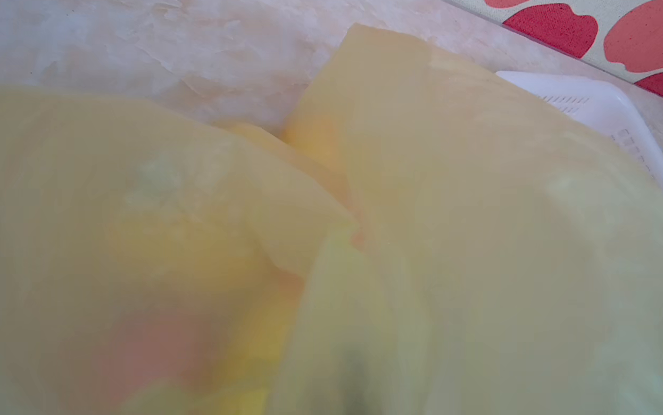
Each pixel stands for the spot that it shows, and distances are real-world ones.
distance from point (305,2) to point (564,21) is roughly 0.459 metres
The distance between the camera and point (144,18) comes out to 0.315 metres.
Point (252,109) lies at roughly 0.328 metres from the camera.
Point (564,21) has a depth from the camera of 0.559 metres.
From the viewpoint of this photo, point (645,91) is 0.635 metres away.
Point (305,2) sits 0.393 metres from the camera.
